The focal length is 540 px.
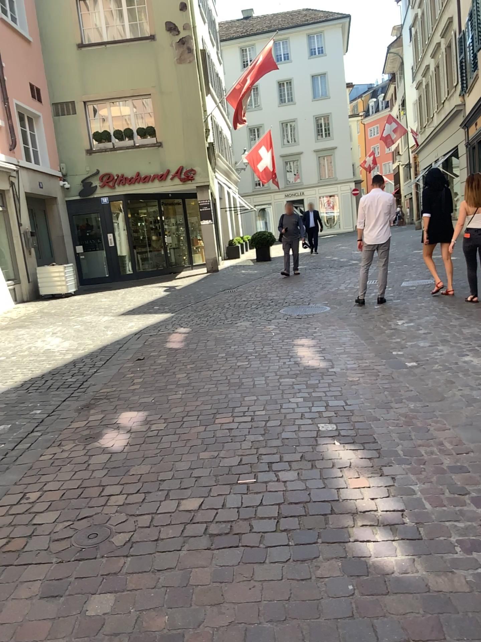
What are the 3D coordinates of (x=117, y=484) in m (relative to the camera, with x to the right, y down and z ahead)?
(-0.65, 0.87, 2.83)

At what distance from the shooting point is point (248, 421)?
3537 millimetres

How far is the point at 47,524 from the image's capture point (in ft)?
8.23

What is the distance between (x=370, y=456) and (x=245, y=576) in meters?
1.14

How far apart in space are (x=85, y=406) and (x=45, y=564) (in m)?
2.10

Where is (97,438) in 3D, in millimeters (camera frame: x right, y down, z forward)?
(-940, 783, 3512)

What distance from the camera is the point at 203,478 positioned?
2.78 metres

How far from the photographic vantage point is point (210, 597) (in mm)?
1878

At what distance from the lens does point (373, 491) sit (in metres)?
2.49

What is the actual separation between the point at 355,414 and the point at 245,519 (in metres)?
1.40

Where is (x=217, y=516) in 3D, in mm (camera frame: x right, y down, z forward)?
(-105, 879, 2393)

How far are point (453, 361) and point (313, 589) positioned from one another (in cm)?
313

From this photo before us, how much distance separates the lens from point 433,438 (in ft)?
10.00

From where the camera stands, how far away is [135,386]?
4613mm

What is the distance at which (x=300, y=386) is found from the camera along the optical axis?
4.18 metres

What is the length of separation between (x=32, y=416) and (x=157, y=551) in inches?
91.4

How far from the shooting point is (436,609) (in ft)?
5.67
